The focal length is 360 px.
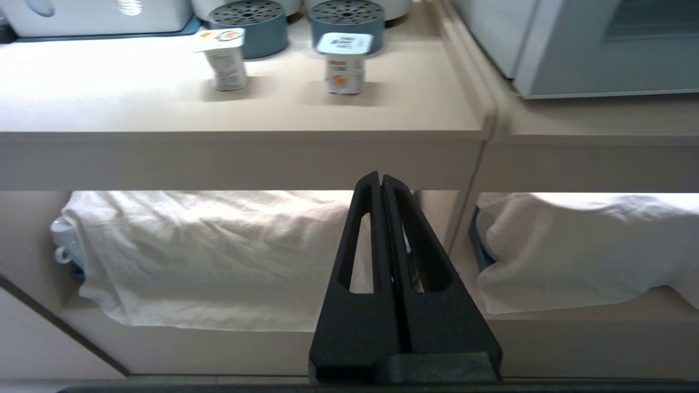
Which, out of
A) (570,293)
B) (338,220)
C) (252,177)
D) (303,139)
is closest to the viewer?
(303,139)

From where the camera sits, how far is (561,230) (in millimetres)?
704

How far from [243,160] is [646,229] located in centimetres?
76.6

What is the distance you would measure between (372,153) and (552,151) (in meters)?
0.219

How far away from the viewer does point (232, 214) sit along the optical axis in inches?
29.65

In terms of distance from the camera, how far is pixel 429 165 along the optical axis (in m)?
0.454

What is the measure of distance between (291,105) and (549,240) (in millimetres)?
583

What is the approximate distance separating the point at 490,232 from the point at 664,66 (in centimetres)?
42.6

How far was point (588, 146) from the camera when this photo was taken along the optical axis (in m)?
0.425

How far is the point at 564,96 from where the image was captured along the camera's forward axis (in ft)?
1.441

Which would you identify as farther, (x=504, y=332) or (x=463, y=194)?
(x=504, y=332)

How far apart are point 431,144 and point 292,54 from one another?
28.5 centimetres

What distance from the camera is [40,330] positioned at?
2.625 feet

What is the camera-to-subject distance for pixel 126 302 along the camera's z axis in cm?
79.4

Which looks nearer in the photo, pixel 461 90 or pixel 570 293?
pixel 461 90

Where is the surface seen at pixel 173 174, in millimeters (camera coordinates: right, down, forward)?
(-234, -35, 470)

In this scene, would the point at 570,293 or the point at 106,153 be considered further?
the point at 570,293

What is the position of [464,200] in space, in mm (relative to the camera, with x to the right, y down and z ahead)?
(164, -2, 511)

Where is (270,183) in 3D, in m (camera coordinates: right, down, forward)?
(-0.108, -0.024, 0.483)

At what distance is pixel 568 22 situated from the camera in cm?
37.7

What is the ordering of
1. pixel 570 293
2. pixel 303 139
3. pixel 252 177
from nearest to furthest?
1. pixel 303 139
2. pixel 252 177
3. pixel 570 293

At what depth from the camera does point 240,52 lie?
452 mm

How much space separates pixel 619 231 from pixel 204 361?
1039 mm
